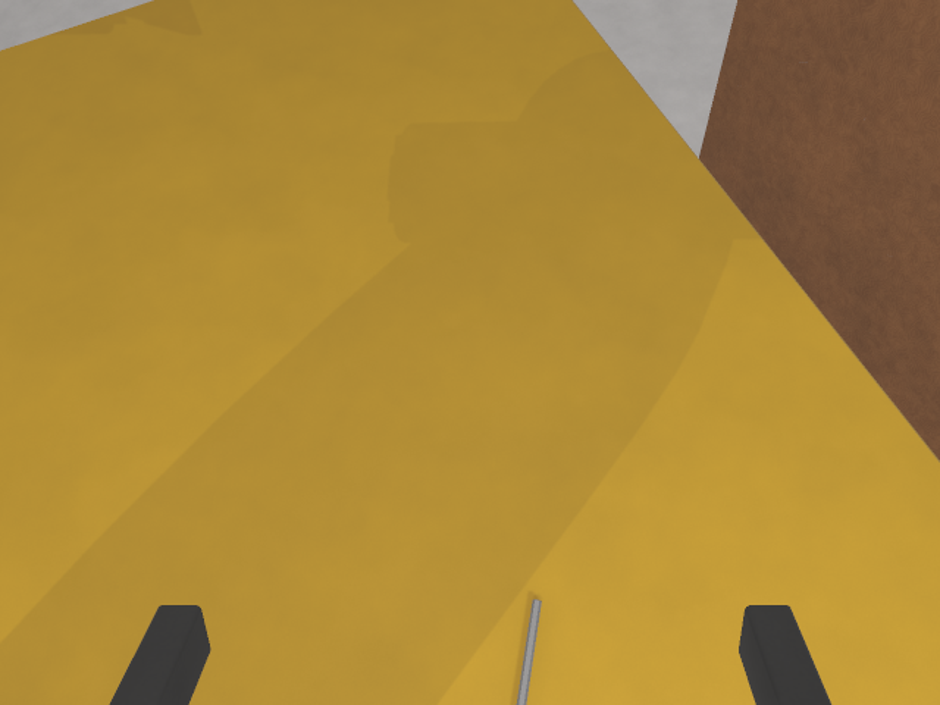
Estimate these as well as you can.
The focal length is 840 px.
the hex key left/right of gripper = right
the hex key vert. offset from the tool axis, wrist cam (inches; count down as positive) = 6.8
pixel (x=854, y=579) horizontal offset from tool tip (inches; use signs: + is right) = 6.7
